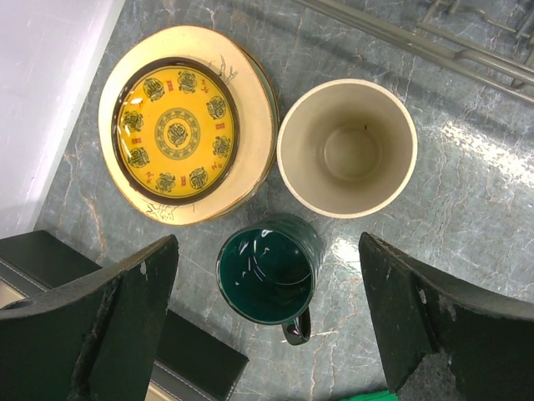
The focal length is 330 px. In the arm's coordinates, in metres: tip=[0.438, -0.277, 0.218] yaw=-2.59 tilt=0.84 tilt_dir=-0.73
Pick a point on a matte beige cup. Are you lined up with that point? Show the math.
Matte beige cup: at (347, 149)
Going straight down, the gripper lands at: (330, 203)
Error right in the picture ≈ 0.017 m
Error up in the picture ≈ 0.056 m
Picture right, in the arm's axes = (cos(yaw), sin(yaw)) = (cos(-2.59), sin(-2.59)) = (-0.852, -0.524)
Picture up, in the arm's axes = (-sin(yaw), cos(yaw)) = (0.524, -0.852)
Move = error right × picture right + error up × picture up = 0.017 × (-0.852, -0.524) + 0.056 × (0.524, -0.852) = (0.015, -0.057) m
New position = tip + move = (0.438, -0.277) + (0.015, -0.057) = (0.453, -0.334) m
Length of the move = √(0.015² + (-0.057)²) = 0.059 m
Lined up (within 0.02 m)? 0.059 ≥ 0.02, so no
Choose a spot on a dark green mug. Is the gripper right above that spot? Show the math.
Dark green mug: at (269, 261)
Going straight down, the gripper lands at: (330, 203)
Error right in the picture ≈ -0.065 m
Error up in the picture ≈ -0.064 m
Picture right, in the arm's axes = (cos(yaw), sin(yaw)) = (cos(-2.59), sin(-2.59)) = (-0.852, -0.524)
Picture up, in the arm's axes = (-sin(yaw), cos(yaw)) = (0.524, -0.852)
Move = error right × picture right + error up × picture up = -0.065 × (-0.852, -0.524) + (-0.064) × (0.524, -0.852) = (0.022, 0.089) m
New position = tip + move = (0.438, -0.277) + (0.022, 0.089) = (0.460, -0.188) m
Length of the move = √(0.022² + 0.089²) = 0.092 m
Lined up (within 0.02 m)? 0.092 ≥ 0.02, so no
